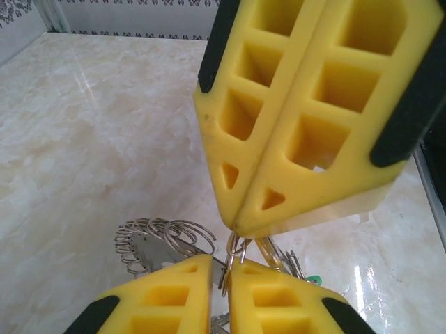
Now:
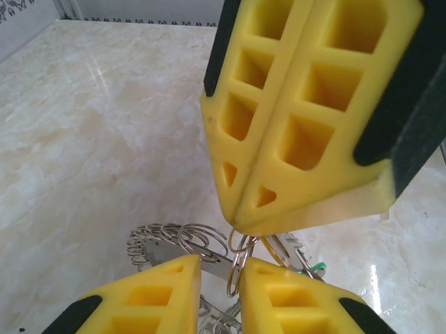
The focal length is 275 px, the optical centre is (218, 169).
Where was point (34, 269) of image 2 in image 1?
[30, 280]
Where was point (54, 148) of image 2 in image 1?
[46, 160]
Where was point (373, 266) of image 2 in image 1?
[355, 264]
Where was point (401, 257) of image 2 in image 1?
[380, 256]
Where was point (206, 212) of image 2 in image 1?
[198, 219]
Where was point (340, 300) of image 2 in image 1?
on the gripper
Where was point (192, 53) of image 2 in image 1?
[180, 65]
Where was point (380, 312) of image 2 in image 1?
[363, 307]
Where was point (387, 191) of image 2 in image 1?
moved
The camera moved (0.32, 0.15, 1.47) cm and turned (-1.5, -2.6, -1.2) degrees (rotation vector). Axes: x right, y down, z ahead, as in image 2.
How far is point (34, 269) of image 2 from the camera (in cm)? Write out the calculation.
Match in image 1: (30, 280)
Lens distortion: small
Corrected for the turn = (30, 280) rotated by (1.5, 2.6, 1.2) degrees = (47, 265)
Parallax in x = 47 - 34 = 13 px
Pixels from centre = 47 - 218 = -171 px
Depth = (focal length * move right - pixels from centre * move ahead) / parallax = (275 * 0.32 - (-171) * 1.47) / 13 = (88 - (-251.37)) / 13 = 339.37 / 13 = 26.1 cm
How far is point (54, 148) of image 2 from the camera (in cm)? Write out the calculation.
Match in image 1: (46, 160)
Lens distortion: small
Corrected for the turn = (46, 160) rotated by (1.5, 2.6, 1.2) degrees = (63, 150)
Parallax in x = 63 - 54 = 9 px, too small to triangulate
Depth ≈ 35.3 cm
